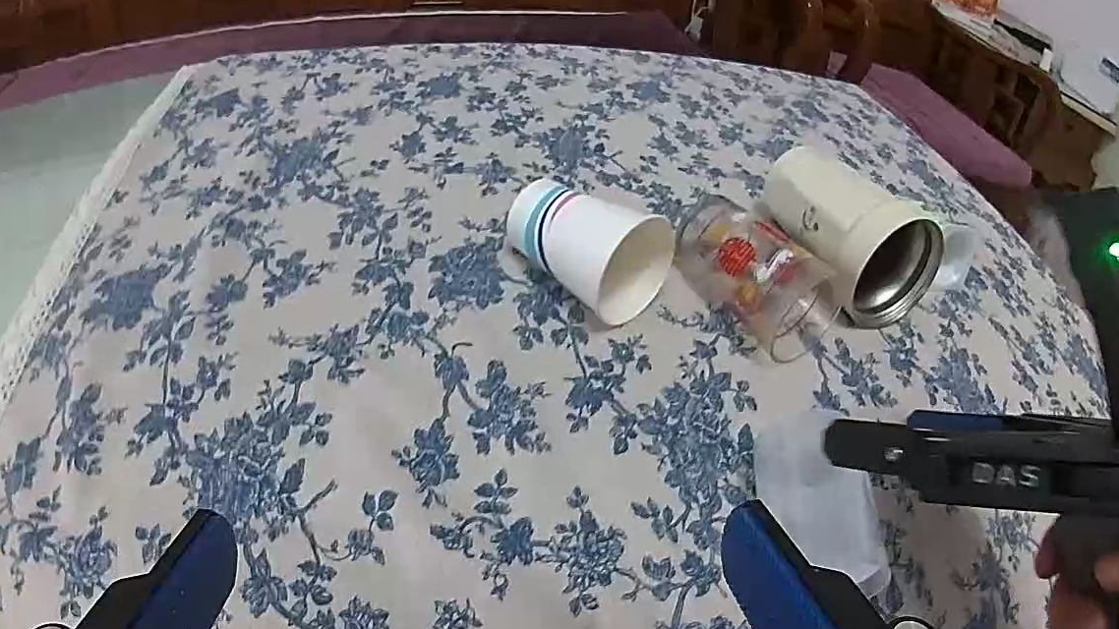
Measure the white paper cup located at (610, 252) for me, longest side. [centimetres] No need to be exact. 10 cm
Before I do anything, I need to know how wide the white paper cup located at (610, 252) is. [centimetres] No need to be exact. 6 cm
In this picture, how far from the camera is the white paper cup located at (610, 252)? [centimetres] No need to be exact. 31 cm
